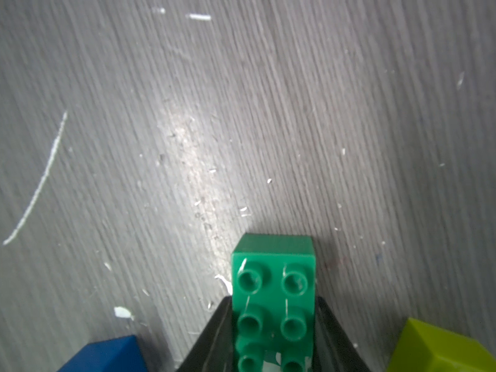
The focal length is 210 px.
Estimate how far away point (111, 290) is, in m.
0.109
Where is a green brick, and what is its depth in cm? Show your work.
Pixel: (272, 260)
Edges: (232, 303), (314, 303)
Apparent span = 314 − 232 = 82 px
Actual span ≈ 3.0 cm
Depth = focal length × actual span / apparent span = 210 × 3.0 / 82 = 7.7 cm
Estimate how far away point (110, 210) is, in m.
0.102
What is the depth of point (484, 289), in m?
0.089
